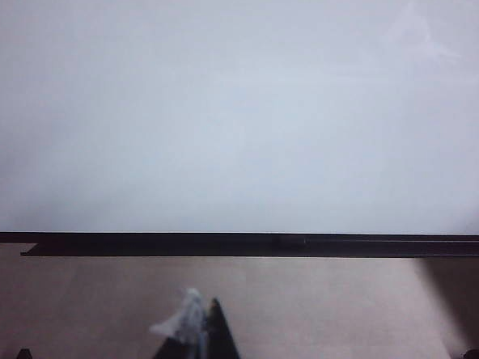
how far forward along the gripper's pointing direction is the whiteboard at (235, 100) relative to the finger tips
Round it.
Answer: Projected onto the approach axis, the distance from the fingertips to the whiteboard at (235, 100) comes to 12 inches.
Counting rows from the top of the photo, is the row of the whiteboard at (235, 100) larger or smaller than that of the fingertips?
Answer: The row number is smaller for the whiteboard at (235, 100).
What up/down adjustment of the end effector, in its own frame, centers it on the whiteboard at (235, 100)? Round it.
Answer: The gripper's vertical error to the whiteboard at (235, 100), expressed in its own frame, is 2 inches down.
